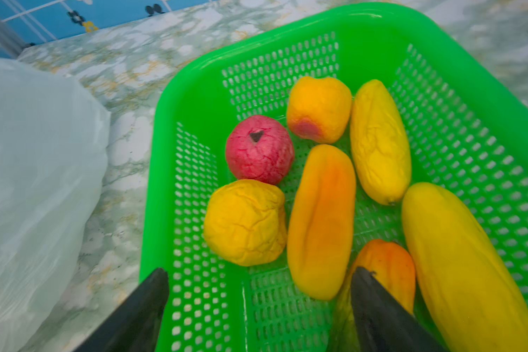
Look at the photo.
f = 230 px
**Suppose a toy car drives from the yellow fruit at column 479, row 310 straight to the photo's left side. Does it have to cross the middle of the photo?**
yes

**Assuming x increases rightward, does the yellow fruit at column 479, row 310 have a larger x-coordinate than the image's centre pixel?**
yes

